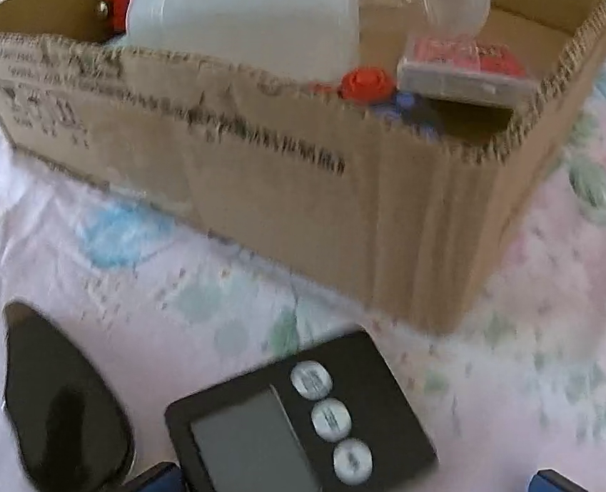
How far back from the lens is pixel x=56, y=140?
0.216 meters

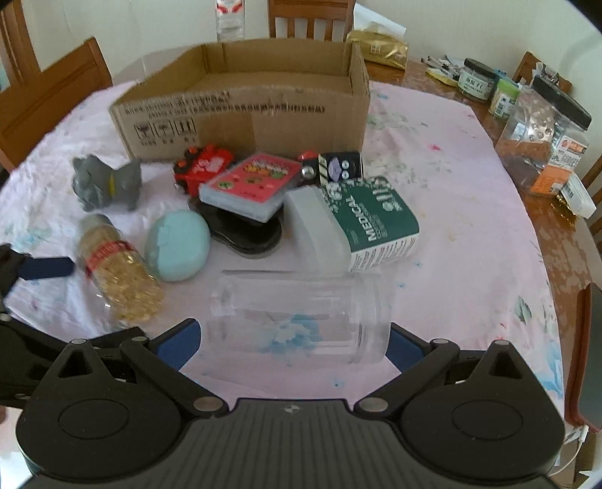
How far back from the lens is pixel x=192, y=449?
0.040 meters

